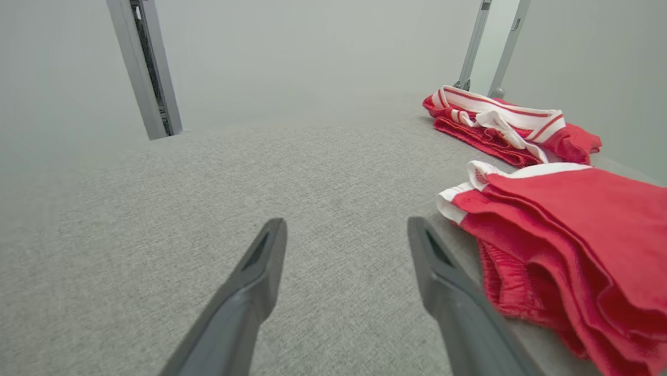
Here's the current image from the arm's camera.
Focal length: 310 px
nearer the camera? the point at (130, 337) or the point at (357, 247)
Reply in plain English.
Between the point at (130, 337) and the point at (357, 247), the one that comes first in depth is the point at (130, 337).
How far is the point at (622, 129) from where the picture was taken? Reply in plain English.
From where the picture was taken, the point at (622, 129) is about 26.9 inches away.
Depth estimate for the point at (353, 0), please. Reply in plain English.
From the viewpoint of this photo, the point at (353, 0) is 26.2 inches away.
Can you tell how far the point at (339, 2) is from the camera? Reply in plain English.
The distance from the camera to the point at (339, 2) is 25.5 inches.
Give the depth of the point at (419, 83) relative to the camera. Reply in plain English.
The point at (419, 83) appears at a camera distance of 37.7 inches.
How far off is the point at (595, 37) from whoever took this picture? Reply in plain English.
The point at (595, 37) lies at roughly 27.1 inches from the camera.
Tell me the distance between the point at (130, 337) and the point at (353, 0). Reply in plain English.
The point at (353, 0) lies at a distance from the point at (130, 337) of about 28.4 inches.
